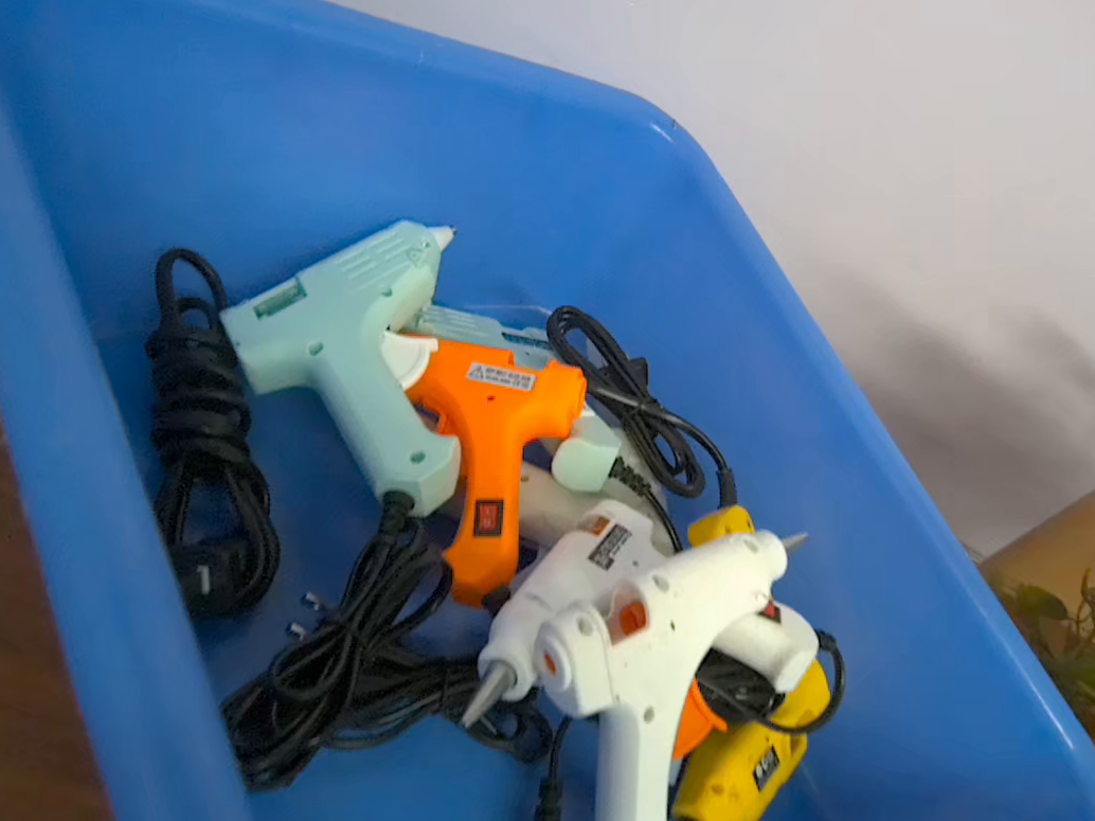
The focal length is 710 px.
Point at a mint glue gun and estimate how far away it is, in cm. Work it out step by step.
Position in the image: (313, 329)
Opposite edges: (326, 259), (448, 500)
Size in pixels = sqrt((448 - 326)**2 + (500 - 259)**2) = 270 px
Physical size ~ 11.1 cm
Distance from the camera = focal length * physical size / size in pixels = 710 * 11.1 / 270 = 29.2 cm
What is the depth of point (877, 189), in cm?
40.6
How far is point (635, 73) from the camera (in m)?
0.374
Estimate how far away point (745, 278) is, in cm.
35.9
